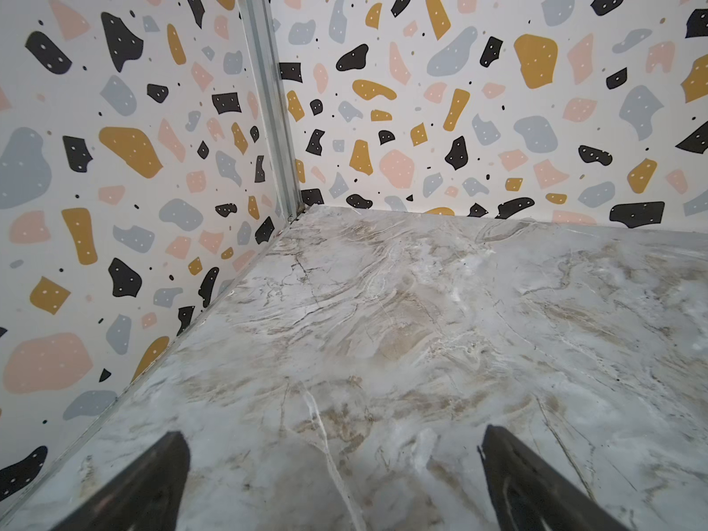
- farther from camera (pixel (381, 95) vs pixel (204, 105)): pixel (381, 95)
- pixel (573, 161) vs pixel (529, 285) closest: pixel (529, 285)
- pixel (443, 303) to pixel (204, 105) dist (inches): 14.6
- pixel (477, 341) depth from viewpoint (inches): 11.0
- sensor-to-pixel (535, 478) distance (inches): 2.8
- pixel (443, 303) distance to camera (inches): 12.7
- straight-line distance pixel (529, 285) to pixel (535, 478) (inches): 12.0
